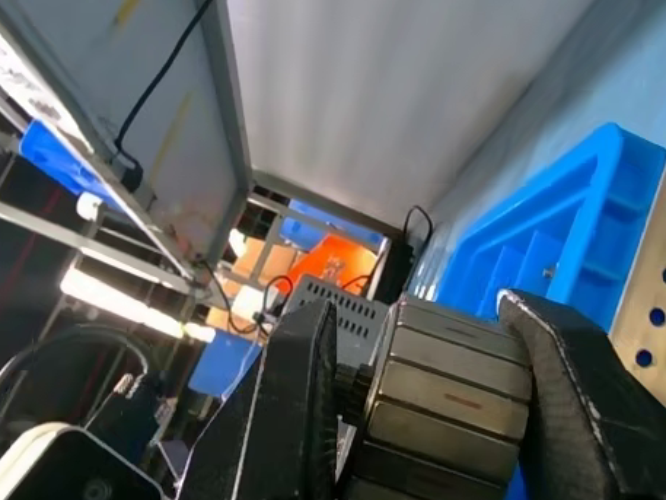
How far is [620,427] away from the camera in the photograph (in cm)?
6.1

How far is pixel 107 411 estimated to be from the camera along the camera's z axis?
0.189 m

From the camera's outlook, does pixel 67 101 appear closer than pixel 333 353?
No

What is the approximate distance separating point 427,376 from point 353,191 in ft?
3.792

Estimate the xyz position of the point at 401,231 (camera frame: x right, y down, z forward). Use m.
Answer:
(0.160, -0.042, 1.311)

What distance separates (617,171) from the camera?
197mm

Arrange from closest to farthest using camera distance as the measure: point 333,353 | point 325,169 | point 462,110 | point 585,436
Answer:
point 585,436 → point 333,353 → point 462,110 → point 325,169

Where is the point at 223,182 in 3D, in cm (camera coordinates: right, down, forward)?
(-22.8, -14.1, 123.0)

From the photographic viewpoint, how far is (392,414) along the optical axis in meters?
0.081

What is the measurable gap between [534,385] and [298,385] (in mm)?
36

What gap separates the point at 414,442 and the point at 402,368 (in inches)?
0.41

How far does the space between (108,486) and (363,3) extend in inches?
25.20

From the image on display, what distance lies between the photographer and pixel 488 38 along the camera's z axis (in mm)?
663

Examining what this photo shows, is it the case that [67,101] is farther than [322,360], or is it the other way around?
[67,101]

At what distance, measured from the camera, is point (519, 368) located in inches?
3.31

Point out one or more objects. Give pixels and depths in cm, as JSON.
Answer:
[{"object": "ribbed roller", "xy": [440, 414], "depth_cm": 8.1}]

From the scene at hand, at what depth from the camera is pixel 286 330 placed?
0.085 m

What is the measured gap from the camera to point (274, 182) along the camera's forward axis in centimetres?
135.5
